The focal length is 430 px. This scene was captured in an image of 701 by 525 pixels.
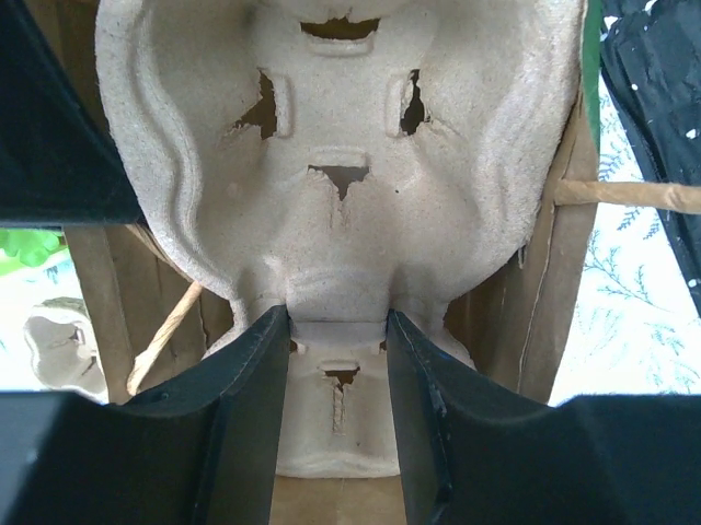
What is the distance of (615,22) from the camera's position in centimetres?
29.8

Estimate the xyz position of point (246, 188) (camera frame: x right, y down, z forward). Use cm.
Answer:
(-2.9, -2.4, 13.1)

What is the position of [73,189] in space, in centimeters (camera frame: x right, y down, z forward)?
(-6.6, -1.9, 10.5)

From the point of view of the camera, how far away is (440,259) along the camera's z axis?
0.421ft

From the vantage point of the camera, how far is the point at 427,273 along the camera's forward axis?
0.430ft

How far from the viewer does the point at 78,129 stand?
10.6 centimetres

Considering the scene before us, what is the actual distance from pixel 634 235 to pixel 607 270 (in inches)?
1.29

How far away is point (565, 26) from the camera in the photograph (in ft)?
0.282

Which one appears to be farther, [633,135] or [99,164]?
[633,135]

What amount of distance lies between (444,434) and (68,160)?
10.4cm

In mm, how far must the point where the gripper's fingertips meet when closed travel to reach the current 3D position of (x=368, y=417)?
44

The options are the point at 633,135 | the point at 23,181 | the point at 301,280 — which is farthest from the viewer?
the point at 633,135

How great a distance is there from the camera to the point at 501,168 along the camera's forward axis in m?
0.107

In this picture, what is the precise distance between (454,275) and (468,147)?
37 mm

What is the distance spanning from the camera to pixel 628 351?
1.148ft

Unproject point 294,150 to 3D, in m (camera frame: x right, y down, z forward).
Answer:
(-0.015, -0.037, 0.137)

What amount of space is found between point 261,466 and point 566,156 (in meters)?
0.101

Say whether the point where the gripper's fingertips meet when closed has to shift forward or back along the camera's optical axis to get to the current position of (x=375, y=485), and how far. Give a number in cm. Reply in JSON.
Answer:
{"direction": "forward", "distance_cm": 2.8}

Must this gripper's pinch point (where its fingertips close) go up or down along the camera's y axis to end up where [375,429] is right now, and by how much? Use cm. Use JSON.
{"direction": "down", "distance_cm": 4.5}

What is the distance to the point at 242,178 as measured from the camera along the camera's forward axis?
12.9cm

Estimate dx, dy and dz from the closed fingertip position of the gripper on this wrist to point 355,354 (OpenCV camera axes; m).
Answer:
(0.006, 0.013, 0.003)

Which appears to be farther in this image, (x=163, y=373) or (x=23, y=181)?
(x=163, y=373)

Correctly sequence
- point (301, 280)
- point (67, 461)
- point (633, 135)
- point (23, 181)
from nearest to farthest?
1. point (67, 461)
2. point (23, 181)
3. point (301, 280)
4. point (633, 135)

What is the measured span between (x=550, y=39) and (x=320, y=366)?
0.383 feet

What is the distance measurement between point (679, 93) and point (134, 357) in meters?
0.376

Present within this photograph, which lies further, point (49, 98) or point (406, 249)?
point (406, 249)

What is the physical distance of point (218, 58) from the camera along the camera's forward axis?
0.109 metres
